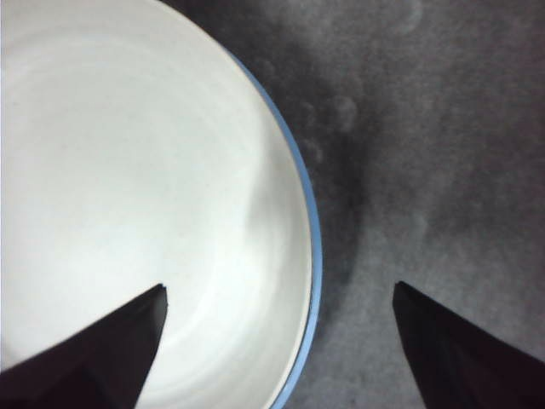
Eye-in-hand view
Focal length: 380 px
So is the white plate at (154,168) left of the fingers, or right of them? The answer is left.
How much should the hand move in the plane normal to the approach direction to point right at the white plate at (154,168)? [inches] The gripper should go 2.3in left and 0.9in up.
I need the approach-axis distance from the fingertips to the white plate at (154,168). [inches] Around 2.6in forward.
